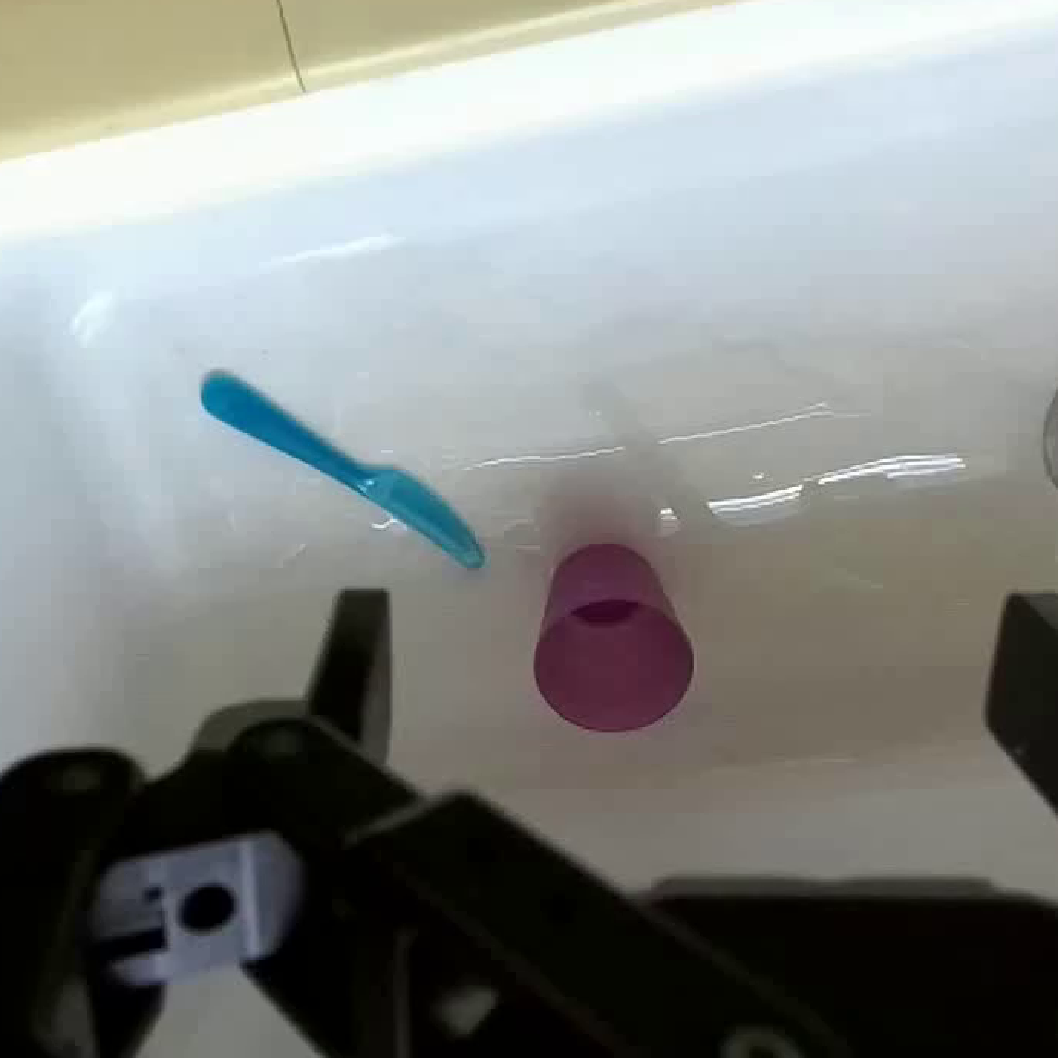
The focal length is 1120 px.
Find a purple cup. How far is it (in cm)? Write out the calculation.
Location: (614, 630)
Opposite edges: (613, 542), (613, 732)
Size in the image = 732 - 542 = 190 px
True size ≈ 10.2 cm
Distance from the camera = focal length * true size / size in the image = 1120 * 10.2 / 190 = 60.1 cm
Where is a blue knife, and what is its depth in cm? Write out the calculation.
Location: (336, 469)
Opposite edges: (203, 381), (483, 547)
Size in the image = sqrt((483 - 203)^2 + (547 - 381)^2) = 326 px
True size ≈ 17.1 cm
Distance from the camera = focal length * true size / size in the image = 1120 * 17.1 / 326 = 58.7 cm
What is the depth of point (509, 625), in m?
0.63
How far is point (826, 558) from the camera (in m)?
0.61
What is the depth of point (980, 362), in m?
0.56
